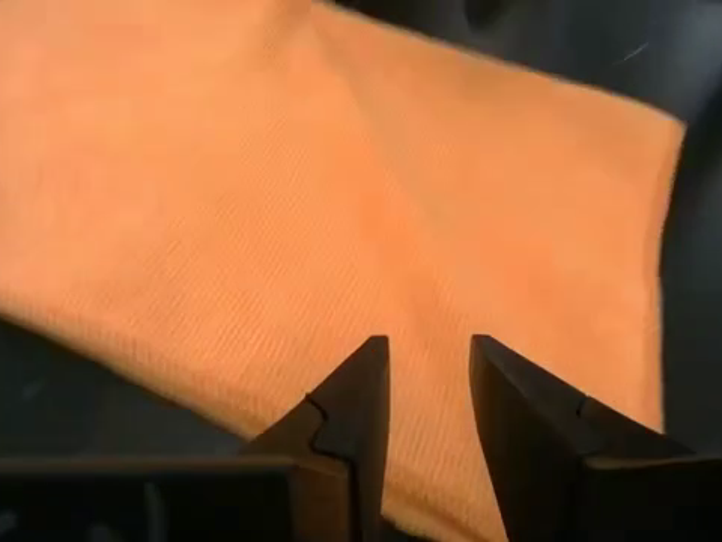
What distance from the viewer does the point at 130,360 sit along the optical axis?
5.42 inches

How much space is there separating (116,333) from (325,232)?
71 mm

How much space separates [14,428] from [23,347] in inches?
0.94

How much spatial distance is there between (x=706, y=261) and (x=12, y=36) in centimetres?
29.6

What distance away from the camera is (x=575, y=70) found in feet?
0.796

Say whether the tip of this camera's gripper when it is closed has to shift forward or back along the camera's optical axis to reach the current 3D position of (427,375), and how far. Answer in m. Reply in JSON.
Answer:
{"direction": "forward", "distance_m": 0.034}

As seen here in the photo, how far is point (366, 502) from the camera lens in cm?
7.0

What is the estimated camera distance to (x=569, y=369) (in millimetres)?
147

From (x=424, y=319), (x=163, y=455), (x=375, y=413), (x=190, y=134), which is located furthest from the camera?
(x=190, y=134)

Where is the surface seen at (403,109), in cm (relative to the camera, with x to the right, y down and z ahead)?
(1.9, -7.1, 21.2)

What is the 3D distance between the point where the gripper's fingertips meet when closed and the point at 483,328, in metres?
0.049

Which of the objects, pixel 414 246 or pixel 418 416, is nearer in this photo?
pixel 418 416

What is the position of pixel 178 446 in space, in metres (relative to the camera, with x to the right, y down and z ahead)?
(-0.047, 0.046, 0.129)

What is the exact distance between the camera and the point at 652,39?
26.6 centimetres

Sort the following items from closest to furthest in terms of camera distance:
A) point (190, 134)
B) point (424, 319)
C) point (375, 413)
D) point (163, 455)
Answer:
1. point (375, 413)
2. point (163, 455)
3. point (424, 319)
4. point (190, 134)

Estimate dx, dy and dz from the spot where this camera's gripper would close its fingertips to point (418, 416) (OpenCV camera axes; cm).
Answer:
(0.0, 2.1, 2.6)

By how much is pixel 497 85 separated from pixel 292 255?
136mm

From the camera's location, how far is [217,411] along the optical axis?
133 millimetres

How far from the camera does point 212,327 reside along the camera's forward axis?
14.6 centimetres

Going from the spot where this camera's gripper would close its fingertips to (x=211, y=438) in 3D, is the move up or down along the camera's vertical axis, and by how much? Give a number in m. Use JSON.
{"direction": "down", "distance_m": 0.024}

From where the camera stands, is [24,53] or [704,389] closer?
[704,389]

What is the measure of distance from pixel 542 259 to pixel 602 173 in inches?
2.36

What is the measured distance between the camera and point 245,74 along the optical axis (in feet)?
0.701

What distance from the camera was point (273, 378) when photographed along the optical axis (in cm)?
13.8

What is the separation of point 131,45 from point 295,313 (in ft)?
0.498

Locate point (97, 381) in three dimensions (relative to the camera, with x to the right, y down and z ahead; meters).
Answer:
(-0.072, 0.030, 0.137)

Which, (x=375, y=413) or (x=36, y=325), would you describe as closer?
(x=375, y=413)
